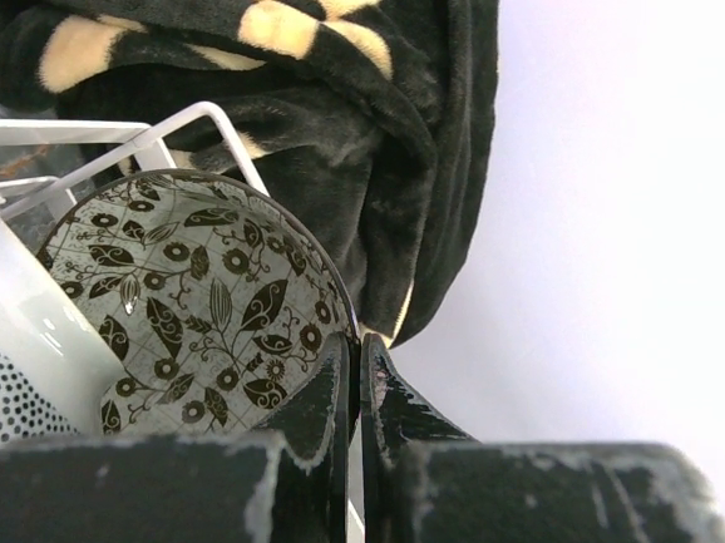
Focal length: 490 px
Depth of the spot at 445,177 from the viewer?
313 mm.
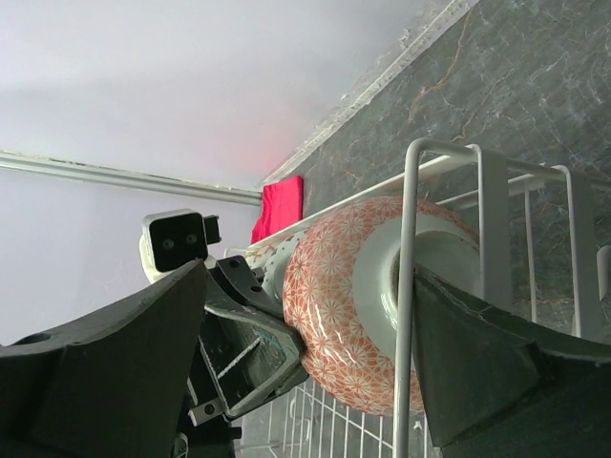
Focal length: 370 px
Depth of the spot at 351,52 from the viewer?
390 mm.
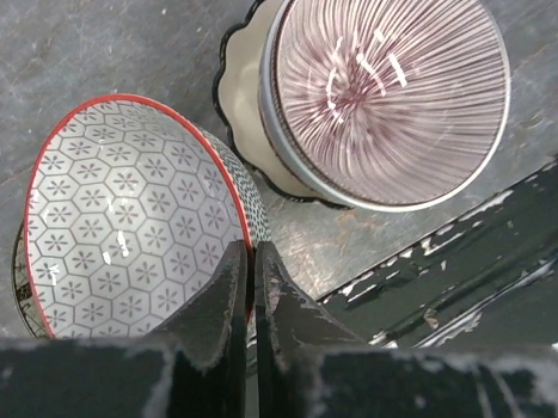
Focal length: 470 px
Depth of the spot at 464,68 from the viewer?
228 mm.
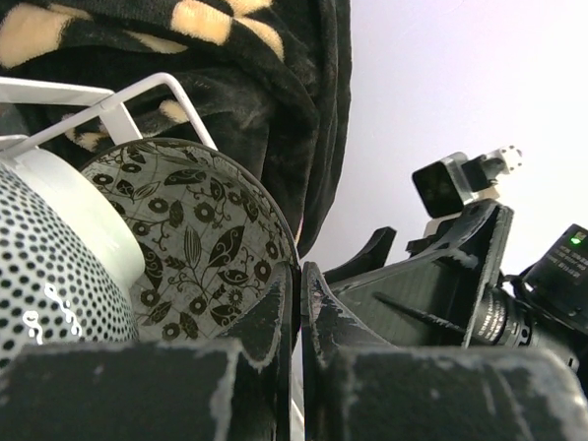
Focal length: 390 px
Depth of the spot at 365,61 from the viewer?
511 mm.
